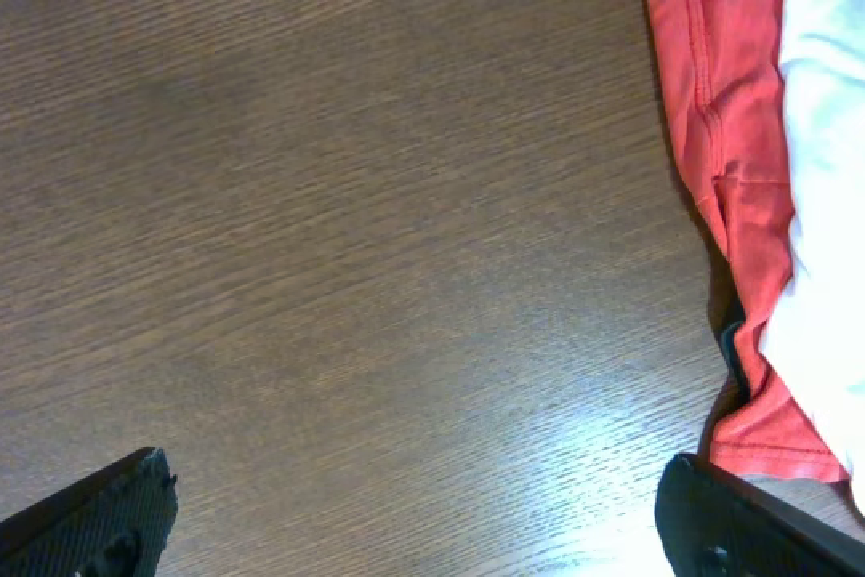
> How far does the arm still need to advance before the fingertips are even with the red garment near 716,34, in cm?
The forward offset of the red garment near 716,34 from the gripper's fingertips along the tool axis is 17.8 centimetres.
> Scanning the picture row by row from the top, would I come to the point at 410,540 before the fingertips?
No.
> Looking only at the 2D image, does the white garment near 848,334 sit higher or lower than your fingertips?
The white garment near 848,334 is higher in the 2D image.
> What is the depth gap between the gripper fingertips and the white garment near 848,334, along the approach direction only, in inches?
The remaining forward travel before the fingers are even with the white garment near 848,334 is 5.2 inches.
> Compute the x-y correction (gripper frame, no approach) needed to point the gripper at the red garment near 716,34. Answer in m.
The alignment correction needed for the red garment near 716,34 in the gripper's own frame is 0.130 metres to the right and 0.078 metres up.
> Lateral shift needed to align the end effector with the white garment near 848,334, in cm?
Lining my fingers up with the white garment near 848,334 takes a sideways move of 19.4 centimetres to the right.
